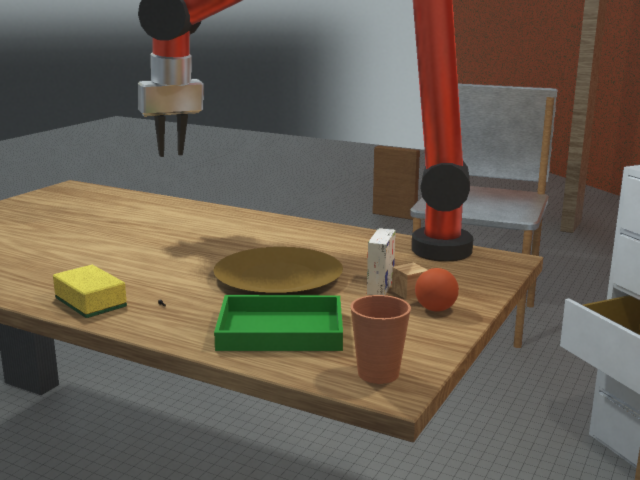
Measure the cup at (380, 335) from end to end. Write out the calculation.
Physical span ≈ 11.4 cm
Edge pixels: (380, 295), (380, 383)
Apparent span = 383 - 295 = 88 px
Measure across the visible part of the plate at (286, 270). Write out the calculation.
Physical span ≈ 22.0 cm
Edge pixels: (213, 270), (342, 270)
Apparent span = 342 - 213 = 129 px
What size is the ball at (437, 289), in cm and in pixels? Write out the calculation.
Physical span ≈ 6.4 cm
Edge pixels: (415, 289), (458, 289)
Apparent span = 458 - 415 = 43 px
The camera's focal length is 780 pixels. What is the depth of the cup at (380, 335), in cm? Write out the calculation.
Distance from the camera = focal length * physical span / apparent span = 780 * 11.4 / 88 = 101.0 cm
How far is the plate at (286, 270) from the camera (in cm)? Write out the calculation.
Distance from the camera = focal length * physical span / apparent span = 780 * 22.0 / 129 = 133.0 cm
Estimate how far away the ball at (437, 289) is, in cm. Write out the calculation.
Distance from the camera = focal length * physical span / apparent span = 780 * 6.4 / 43 = 116.1 cm
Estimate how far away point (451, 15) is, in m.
1.320
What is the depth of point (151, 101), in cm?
142.1
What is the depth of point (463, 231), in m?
1.474
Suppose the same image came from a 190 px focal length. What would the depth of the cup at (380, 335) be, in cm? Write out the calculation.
Distance from the camera = focal length * physical span / apparent span = 190 * 11.4 / 88 = 24.6 cm
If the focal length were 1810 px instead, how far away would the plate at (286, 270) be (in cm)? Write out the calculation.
Distance from the camera = focal length * physical span / apparent span = 1810 * 22.0 / 129 = 308.7 cm
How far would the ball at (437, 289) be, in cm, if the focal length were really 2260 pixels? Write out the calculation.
Distance from the camera = focal length * physical span / apparent span = 2260 * 6.4 / 43 = 336.4 cm
